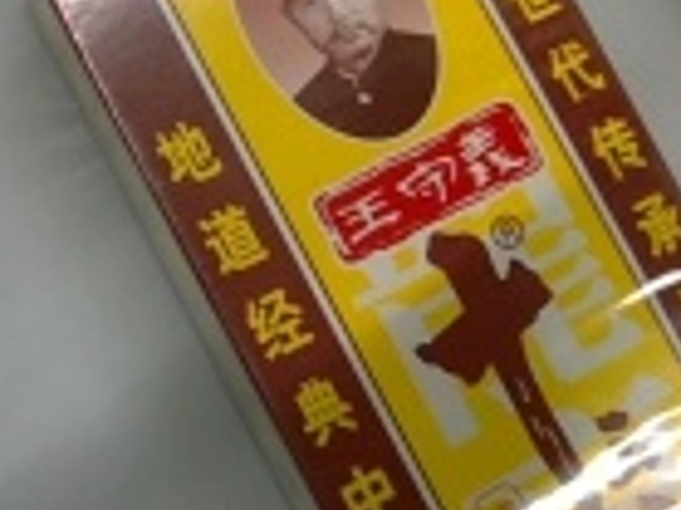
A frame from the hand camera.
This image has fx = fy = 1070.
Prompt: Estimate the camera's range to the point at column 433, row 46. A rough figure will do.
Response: 13 centimetres

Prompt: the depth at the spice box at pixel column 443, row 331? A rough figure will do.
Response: 12 centimetres

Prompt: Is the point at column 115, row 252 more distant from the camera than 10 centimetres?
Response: yes

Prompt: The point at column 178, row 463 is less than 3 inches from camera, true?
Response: no

